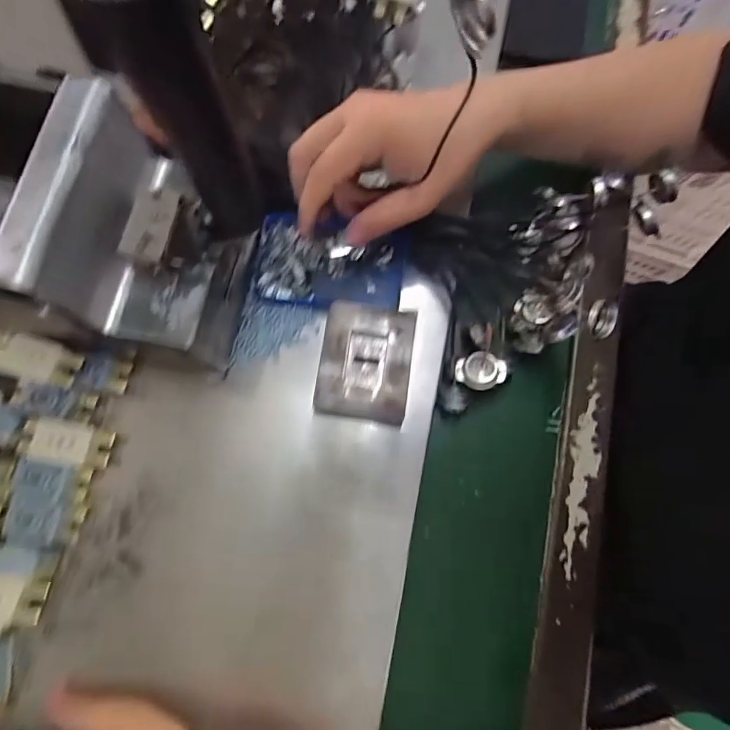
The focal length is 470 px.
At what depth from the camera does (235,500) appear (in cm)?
35.8

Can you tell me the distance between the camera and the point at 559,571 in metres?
0.35

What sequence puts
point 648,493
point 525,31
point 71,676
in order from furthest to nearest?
point 525,31 → point 648,493 → point 71,676

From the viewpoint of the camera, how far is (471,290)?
0.38 metres

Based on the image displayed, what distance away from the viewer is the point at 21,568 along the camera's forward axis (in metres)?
0.31

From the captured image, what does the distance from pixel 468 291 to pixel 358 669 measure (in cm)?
28.8

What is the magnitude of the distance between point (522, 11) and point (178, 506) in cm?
64.3

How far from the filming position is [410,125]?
291mm

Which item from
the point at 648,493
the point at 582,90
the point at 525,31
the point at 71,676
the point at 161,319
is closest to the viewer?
the point at 161,319

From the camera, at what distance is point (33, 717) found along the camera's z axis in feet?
1.01

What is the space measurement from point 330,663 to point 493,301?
29.3 cm

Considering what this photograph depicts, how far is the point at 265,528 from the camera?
35.3cm

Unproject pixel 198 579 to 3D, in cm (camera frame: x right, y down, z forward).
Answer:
(-11.9, 15.4, 33.7)

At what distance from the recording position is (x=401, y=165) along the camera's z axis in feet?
0.98

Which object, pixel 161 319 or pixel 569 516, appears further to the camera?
pixel 569 516

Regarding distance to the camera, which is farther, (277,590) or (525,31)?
(525,31)

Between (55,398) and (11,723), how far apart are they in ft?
0.69

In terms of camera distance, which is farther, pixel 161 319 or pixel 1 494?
pixel 1 494

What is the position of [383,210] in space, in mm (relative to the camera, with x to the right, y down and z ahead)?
(12, -103, 315)

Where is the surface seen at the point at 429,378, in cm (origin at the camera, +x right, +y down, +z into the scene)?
(5.2, 1.1, 38.0)

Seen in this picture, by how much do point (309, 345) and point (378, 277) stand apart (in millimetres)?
77

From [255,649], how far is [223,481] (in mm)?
119

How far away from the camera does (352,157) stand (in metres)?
0.29
